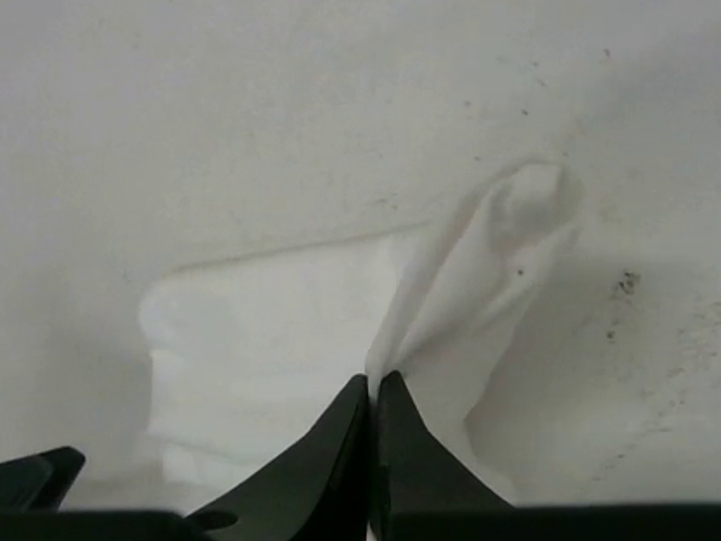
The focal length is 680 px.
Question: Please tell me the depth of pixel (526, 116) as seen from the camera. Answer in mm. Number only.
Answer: 250

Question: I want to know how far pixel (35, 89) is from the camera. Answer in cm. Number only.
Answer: 56.7

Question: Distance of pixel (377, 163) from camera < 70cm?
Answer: Yes

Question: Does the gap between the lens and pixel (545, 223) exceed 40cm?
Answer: No

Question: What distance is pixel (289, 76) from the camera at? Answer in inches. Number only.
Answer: 13.6

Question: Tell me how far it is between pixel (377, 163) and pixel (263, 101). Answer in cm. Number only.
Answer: 9.2

